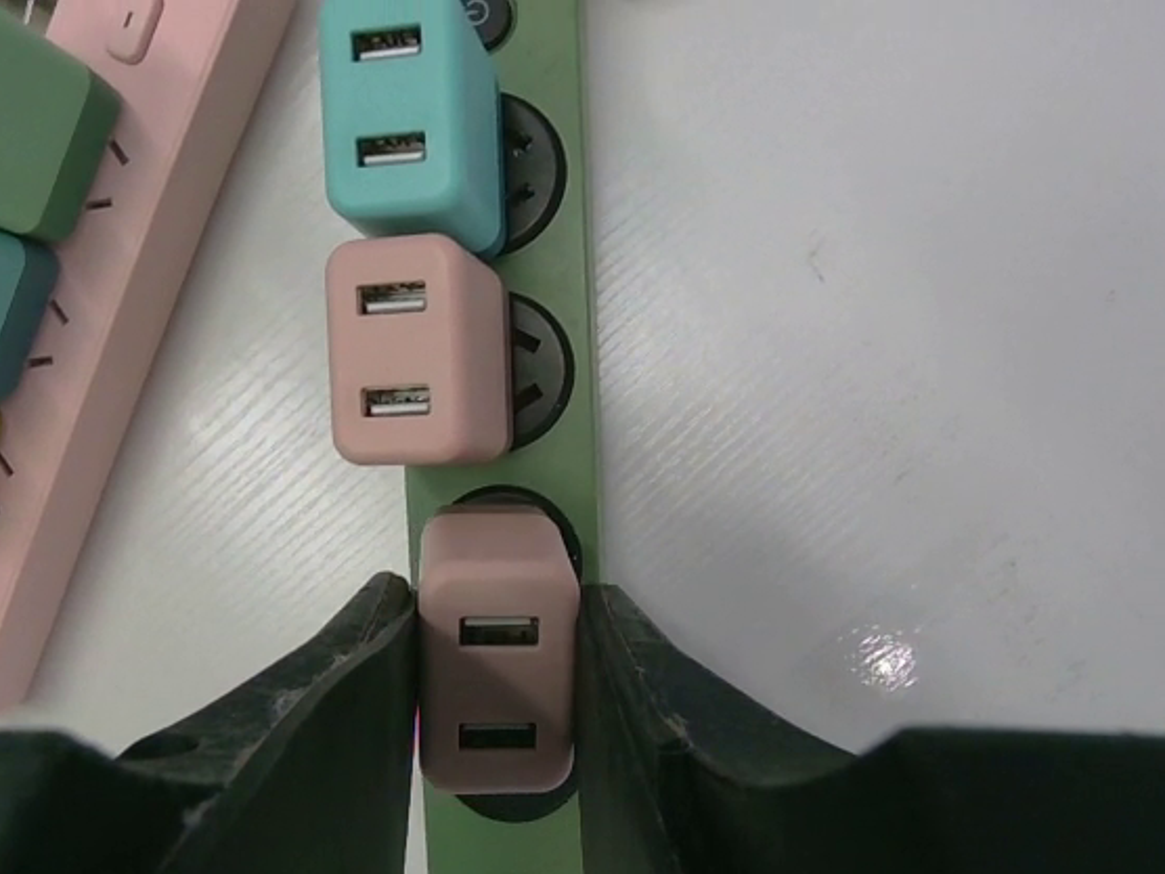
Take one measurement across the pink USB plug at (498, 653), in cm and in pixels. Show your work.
Real span ≈ 5.0 cm
Edge pixels: (498, 506), (498, 795)
Apparent span = 795 − 506 = 289 px
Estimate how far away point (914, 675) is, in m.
0.212
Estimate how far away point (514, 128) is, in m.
0.184
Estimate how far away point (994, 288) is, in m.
0.202
